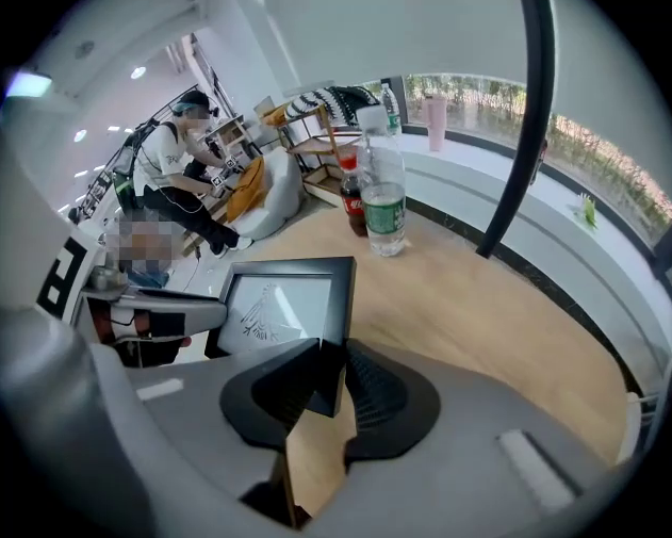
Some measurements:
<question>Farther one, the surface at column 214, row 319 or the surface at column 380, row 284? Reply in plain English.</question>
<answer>Given the surface at column 214, row 319 and the surface at column 380, row 284, the farther one from the lens is the surface at column 380, row 284.</answer>
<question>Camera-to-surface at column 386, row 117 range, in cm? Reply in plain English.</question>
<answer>The estimated depth of the surface at column 386, row 117 from the camera is 12.7 cm.</answer>
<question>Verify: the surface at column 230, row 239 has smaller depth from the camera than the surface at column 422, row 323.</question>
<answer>No</answer>
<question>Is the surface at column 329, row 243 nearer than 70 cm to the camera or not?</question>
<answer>Yes</answer>
